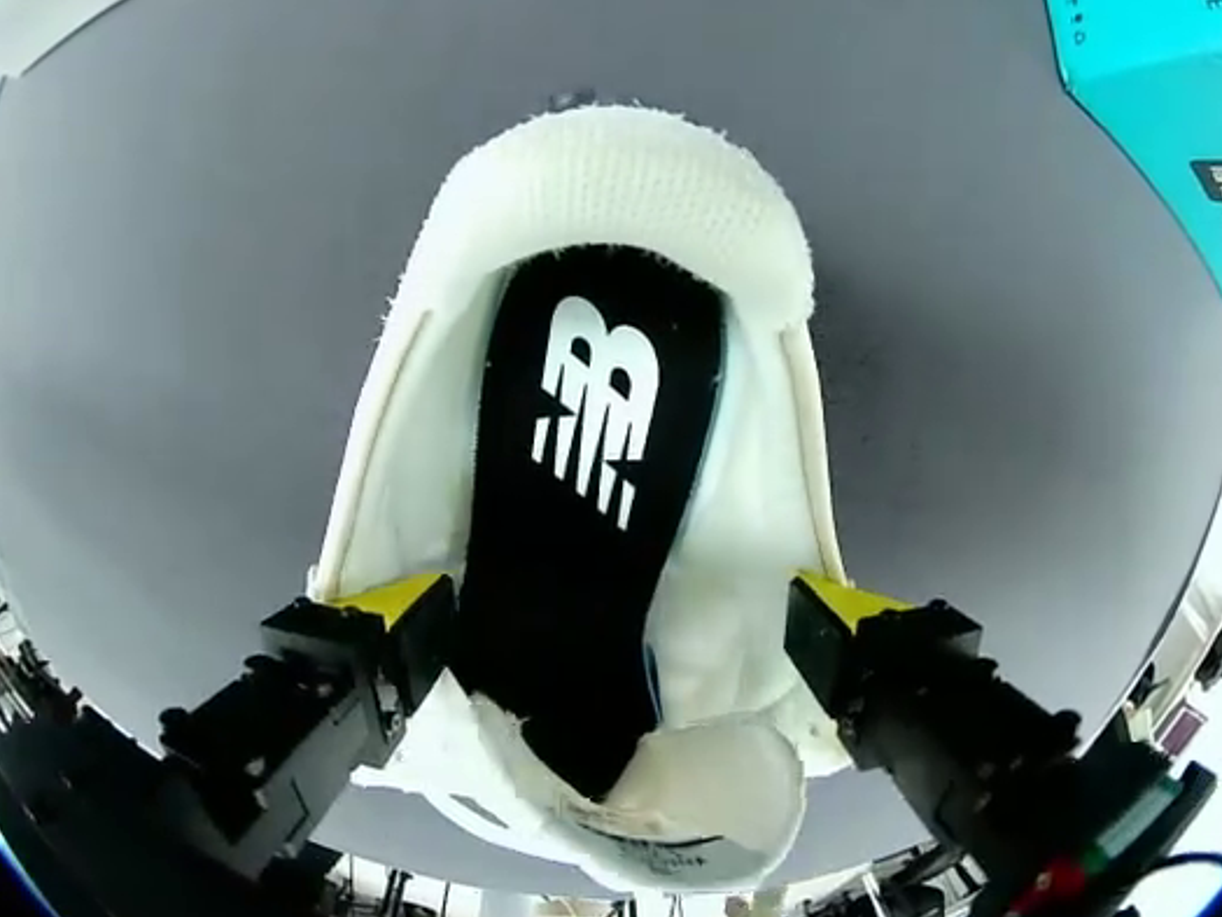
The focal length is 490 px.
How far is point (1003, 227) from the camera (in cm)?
15.7
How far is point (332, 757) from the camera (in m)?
0.05
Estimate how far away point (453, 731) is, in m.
0.09
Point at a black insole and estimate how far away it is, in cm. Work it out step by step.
Pixel: (581, 591)
Edge pixels: (474, 497), (675, 535)
Size in the image = √((675 − 474)² + (535 − 497)²) = 205 px
Physical size ≈ 5.6 cm
Distance = focal length × physical size / size in the image = 490 × 5.6 / 205 = 13.4 cm
